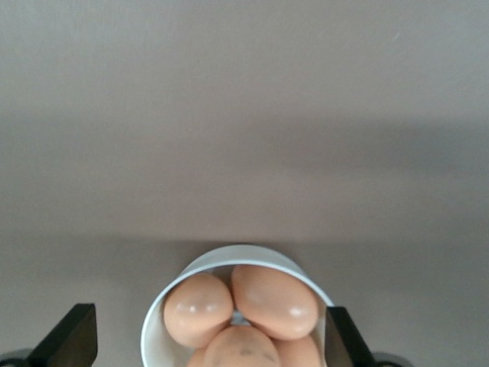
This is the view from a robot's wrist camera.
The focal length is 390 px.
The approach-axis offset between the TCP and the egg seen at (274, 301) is 1.7 inches.
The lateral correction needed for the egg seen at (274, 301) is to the right.
